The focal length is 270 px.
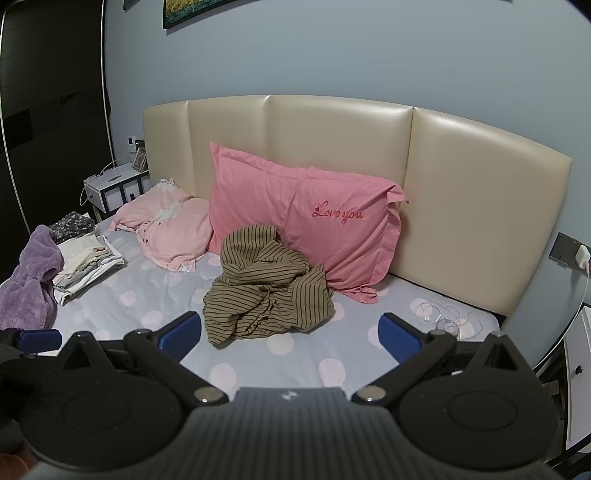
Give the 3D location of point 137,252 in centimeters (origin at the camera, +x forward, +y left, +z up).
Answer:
(99.2, 61.8, -1.8)

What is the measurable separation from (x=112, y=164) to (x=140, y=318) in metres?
1.821

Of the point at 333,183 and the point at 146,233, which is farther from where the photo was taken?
the point at 146,233

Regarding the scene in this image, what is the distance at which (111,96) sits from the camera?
159.4cm

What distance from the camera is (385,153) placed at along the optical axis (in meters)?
0.704

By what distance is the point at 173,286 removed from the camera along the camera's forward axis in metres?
0.841

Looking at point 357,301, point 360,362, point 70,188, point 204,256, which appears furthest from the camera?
point 70,188

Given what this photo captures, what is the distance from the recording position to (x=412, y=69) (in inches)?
24.60

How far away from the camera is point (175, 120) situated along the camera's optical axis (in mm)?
1127

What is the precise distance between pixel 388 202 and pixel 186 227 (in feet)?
2.426

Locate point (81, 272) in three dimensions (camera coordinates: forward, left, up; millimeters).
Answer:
(766, 739, -88)

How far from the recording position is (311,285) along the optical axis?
2.298 feet

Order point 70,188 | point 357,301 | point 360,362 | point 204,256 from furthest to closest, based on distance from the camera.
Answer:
point 70,188 → point 204,256 → point 357,301 → point 360,362

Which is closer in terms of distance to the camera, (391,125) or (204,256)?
(391,125)

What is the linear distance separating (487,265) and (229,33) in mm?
1272

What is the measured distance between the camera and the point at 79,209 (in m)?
1.707

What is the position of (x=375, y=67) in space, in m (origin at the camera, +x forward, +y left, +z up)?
(0.681, -0.255, 0.548)

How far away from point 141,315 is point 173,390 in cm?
80.8

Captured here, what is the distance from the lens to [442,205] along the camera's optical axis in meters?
0.669

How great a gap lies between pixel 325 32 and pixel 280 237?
2.352ft

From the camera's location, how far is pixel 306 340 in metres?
0.670

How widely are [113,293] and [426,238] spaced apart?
39.80 inches

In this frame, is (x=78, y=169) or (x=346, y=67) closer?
(x=346, y=67)
